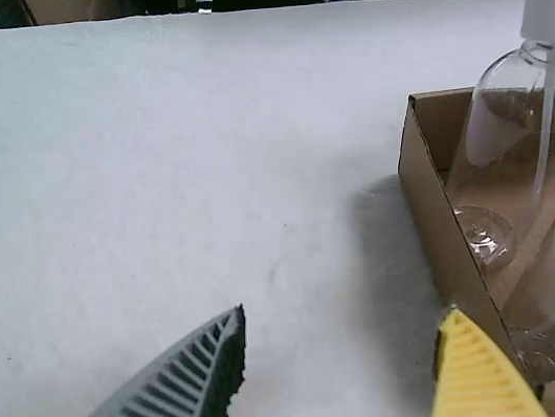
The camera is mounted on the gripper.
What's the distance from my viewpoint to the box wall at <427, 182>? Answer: 9.5in
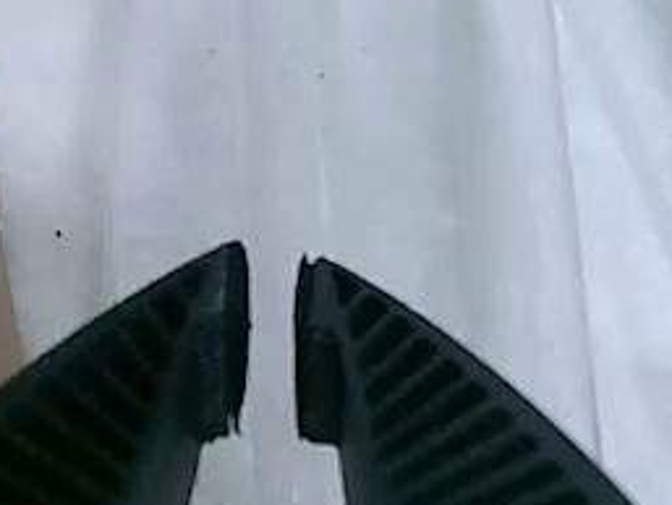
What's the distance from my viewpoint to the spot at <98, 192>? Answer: 7.0in
